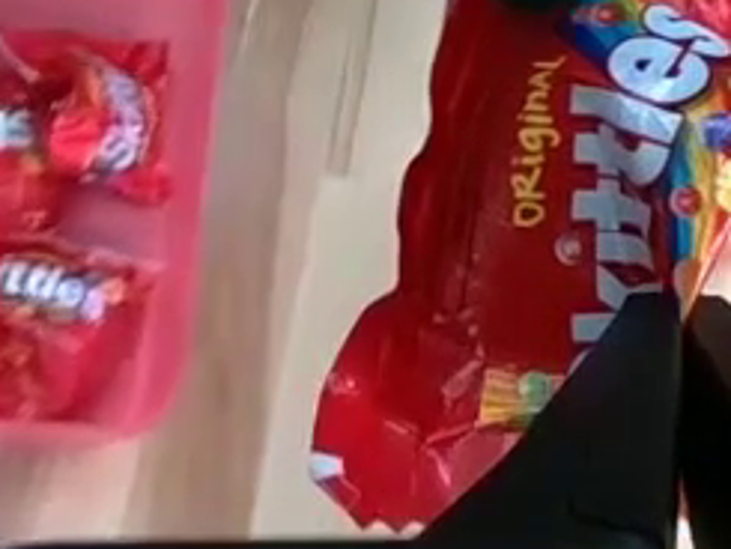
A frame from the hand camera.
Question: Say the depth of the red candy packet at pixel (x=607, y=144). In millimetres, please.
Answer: 109

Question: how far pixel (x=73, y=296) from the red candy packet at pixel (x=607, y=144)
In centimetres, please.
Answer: 30.4

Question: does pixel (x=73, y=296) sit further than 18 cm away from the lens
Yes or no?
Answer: yes

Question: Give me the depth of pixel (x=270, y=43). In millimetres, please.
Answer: 459

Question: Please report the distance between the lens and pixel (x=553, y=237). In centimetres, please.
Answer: 11.0

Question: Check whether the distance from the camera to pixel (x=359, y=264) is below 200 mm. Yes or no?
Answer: no

